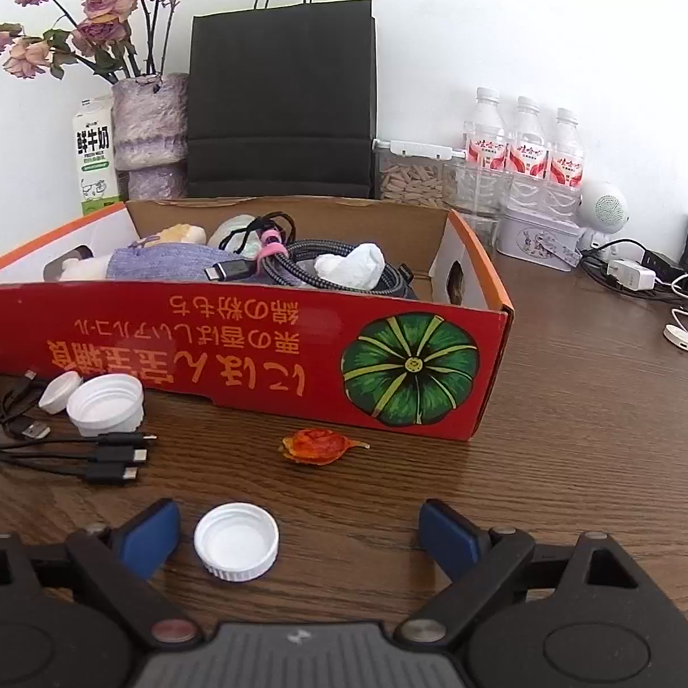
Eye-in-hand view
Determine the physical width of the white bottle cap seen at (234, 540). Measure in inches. 1.2 in, roughly.
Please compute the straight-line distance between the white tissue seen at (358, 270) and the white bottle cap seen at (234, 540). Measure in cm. Estimated: 15.5 cm.
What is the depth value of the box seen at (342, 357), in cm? The depth is 18.4 cm.
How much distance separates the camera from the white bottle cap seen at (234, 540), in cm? About 14.9 cm.
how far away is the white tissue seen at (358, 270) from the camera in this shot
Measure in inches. The camera is 8.8 in from the white tissue seen at (358, 270).
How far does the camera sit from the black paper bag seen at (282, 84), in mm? About 434 mm from the camera.
